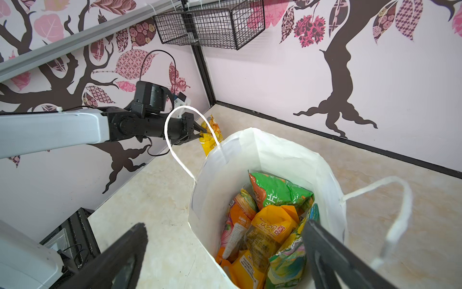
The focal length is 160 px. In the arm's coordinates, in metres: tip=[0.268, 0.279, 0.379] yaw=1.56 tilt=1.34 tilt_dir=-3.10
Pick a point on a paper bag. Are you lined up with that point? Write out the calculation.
Paper bag: at (275, 154)
Going straight down, the gripper lands: below the image
Gap right in the image ~ 0.069 m
Gap up in the image ~ 0.174 m
Image right, in the arm's axes = (cos(yaw), sin(yaw)) = (cos(1.56), sin(1.56)) = (0.011, 1.000)
Image up, in the arm's axes = (-sin(yaw), cos(yaw)) = (-1.000, 0.011)
Move = gap right * image right + gap up * image up = 0.069 * (0.011, 1.000) + 0.174 * (-1.000, 0.011) = (-0.173, 0.071) m
New position = tip + move = (0.268, 0.279) + (-0.173, 0.071) = (0.095, 0.350) m
Length of the move = sqrt((-0.173)**2 + 0.071**2) = 0.187 m
Lined up (within 0.02 m)? 0.187 >= 0.02, so no
